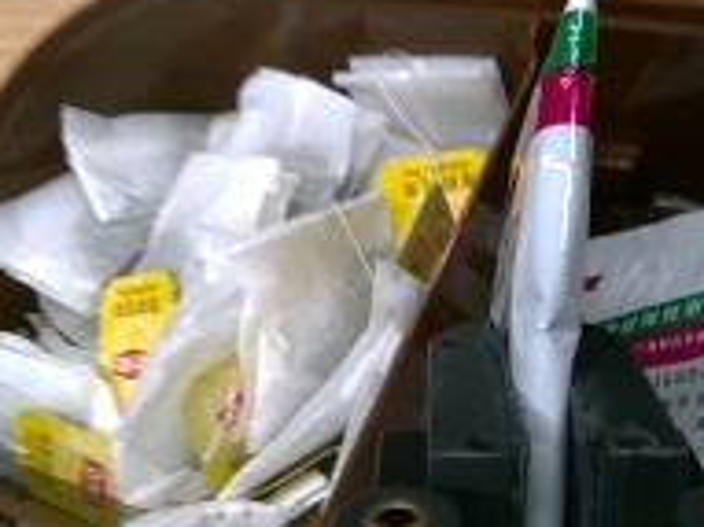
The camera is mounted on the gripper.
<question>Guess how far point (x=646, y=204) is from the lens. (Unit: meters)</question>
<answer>0.186 m</answer>
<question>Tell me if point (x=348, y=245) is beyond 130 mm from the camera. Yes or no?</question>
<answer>yes</answer>
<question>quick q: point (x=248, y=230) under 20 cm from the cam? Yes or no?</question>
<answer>yes</answer>
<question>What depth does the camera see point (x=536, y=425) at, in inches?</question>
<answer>3.4 in</answer>
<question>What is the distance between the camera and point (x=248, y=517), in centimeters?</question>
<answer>14.5 cm</answer>
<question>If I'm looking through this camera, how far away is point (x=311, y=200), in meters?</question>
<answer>0.181 m</answer>
